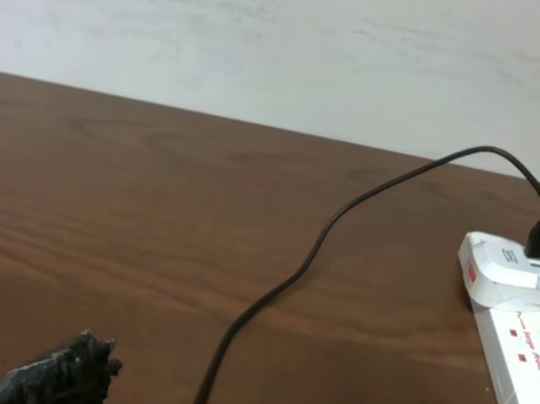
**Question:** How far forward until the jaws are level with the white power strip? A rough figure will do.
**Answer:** Approximately 20 cm.

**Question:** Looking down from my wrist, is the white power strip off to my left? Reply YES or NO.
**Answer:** NO

